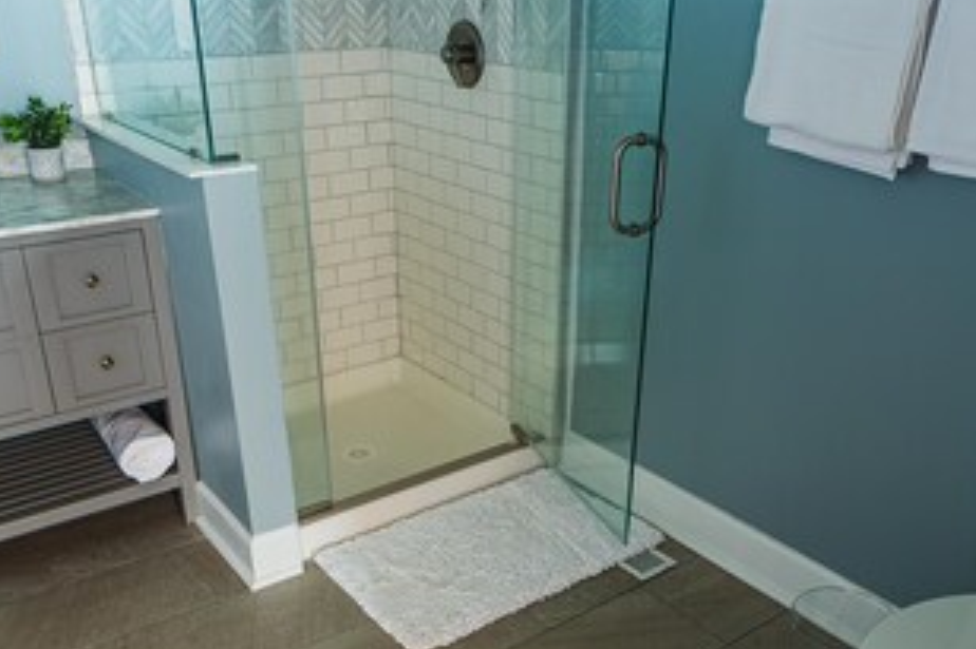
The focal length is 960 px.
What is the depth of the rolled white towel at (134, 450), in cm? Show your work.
Opposite edges: (120, 410), (160, 479)
Actual size ≈ 21.0 cm
Size in pixels = √((160 − 120)² + (479 − 410)²) = 80 px
Distance from the camera = focal length × actual size ÷ size in pixels = 960 × 21.0 ÷ 80 = 252.0 cm
